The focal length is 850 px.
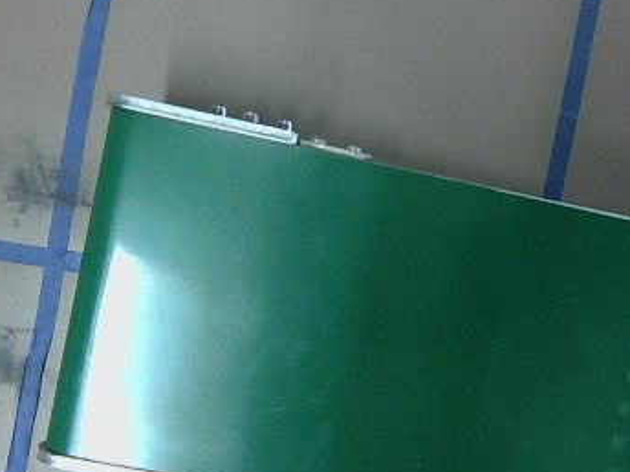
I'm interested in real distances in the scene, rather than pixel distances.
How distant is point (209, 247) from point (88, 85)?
125 mm

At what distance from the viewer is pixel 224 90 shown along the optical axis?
433 mm

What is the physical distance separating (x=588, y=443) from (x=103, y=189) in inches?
9.39

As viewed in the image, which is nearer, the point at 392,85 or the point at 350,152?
the point at 350,152

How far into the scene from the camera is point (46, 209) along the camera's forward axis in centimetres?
43.5

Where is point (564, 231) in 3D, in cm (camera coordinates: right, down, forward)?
(10.9, -0.2, 36.5)

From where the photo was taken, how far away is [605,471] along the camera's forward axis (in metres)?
0.366

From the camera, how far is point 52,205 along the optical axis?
17.11 inches

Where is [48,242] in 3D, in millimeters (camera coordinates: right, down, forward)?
(-133, 3, 435)

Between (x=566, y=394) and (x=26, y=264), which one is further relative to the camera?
(x=26, y=264)

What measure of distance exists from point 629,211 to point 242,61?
21.4cm

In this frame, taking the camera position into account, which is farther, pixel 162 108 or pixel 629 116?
pixel 629 116

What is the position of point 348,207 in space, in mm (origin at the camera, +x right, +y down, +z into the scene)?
(15, -12, 365)

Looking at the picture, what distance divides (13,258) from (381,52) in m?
0.213

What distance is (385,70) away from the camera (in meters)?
0.432

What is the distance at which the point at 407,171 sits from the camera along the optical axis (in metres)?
0.365

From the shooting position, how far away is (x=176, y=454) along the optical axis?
1.205 feet

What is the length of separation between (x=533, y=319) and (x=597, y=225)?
5.0 centimetres

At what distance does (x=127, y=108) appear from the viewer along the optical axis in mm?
363

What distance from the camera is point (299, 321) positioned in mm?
367

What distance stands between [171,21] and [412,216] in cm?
16.5
